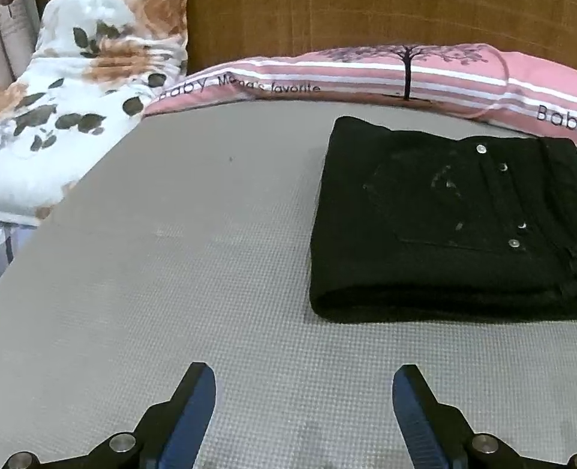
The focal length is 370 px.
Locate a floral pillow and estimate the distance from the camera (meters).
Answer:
[72,95], 0.570 meters

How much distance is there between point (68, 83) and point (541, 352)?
83.0 cm

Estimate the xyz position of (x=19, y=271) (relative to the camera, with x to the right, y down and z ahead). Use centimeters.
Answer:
(-29.1, 3.1, 32.0)

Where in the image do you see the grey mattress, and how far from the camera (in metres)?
(180,299), 0.280 metres

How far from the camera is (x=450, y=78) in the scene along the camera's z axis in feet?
1.444

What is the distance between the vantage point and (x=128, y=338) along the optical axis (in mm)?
255

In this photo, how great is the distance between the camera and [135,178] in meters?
0.421

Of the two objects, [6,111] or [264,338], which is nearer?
[264,338]

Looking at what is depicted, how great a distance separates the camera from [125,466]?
6.5 cm

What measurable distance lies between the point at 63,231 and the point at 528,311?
1.503 ft

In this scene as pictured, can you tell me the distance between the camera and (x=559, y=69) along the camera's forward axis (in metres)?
0.408

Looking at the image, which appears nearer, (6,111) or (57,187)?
(57,187)

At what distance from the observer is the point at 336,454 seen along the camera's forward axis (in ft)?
0.609

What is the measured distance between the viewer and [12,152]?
0.471 meters

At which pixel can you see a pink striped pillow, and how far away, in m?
(480,77), 0.426 m

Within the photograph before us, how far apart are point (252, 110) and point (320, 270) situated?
0.343m

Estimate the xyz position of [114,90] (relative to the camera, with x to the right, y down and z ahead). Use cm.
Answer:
(-31.8, -27.0, 59.1)

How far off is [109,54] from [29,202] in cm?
34.6

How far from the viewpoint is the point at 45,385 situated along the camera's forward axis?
225 mm

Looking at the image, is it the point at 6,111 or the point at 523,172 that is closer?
the point at 523,172
